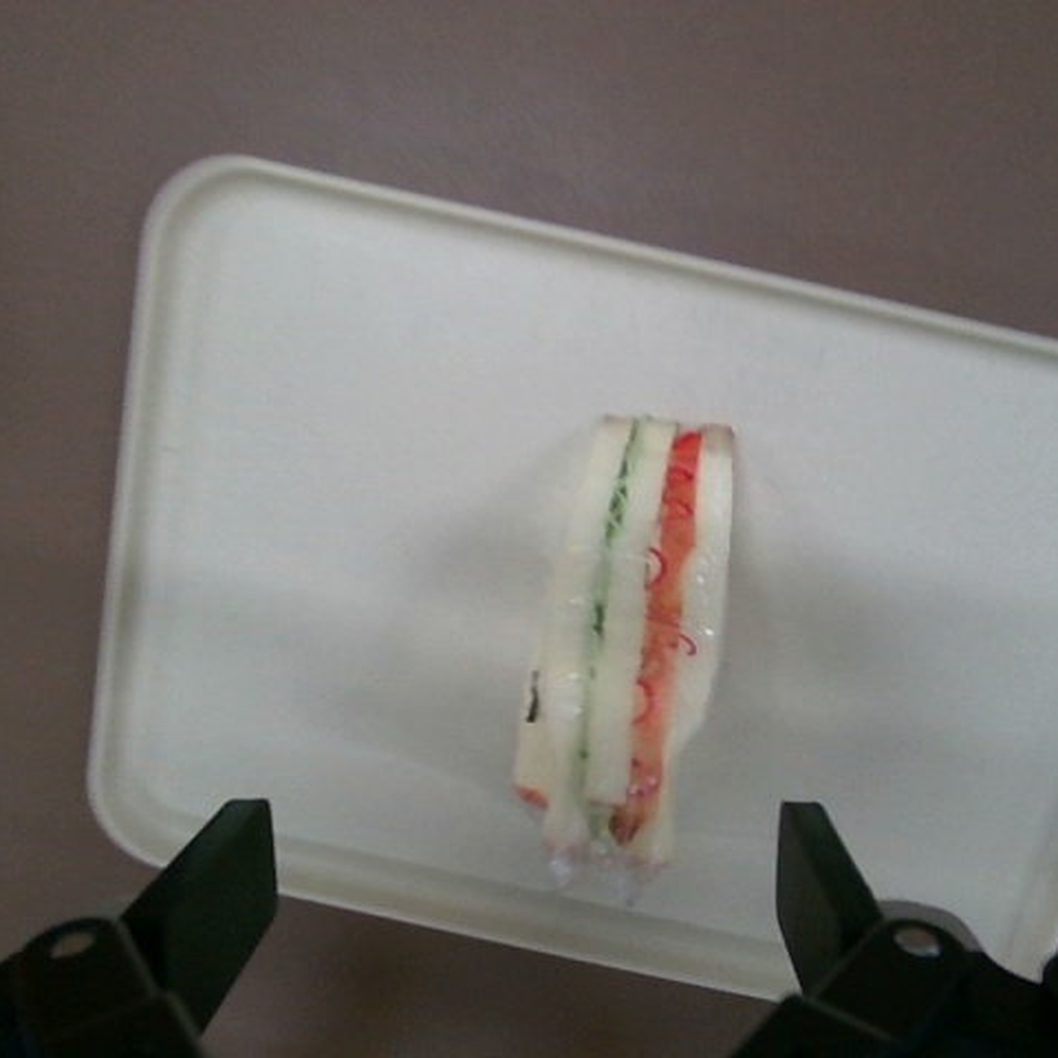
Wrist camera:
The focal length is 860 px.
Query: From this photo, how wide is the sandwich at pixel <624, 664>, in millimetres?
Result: Around 53 millimetres.
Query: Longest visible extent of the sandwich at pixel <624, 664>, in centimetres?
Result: Around 14.4 centimetres.
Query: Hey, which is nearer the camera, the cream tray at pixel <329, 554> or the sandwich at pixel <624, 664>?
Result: The sandwich.
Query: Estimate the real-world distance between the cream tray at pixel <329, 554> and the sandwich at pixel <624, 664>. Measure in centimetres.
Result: Around 13.6 centimetres.
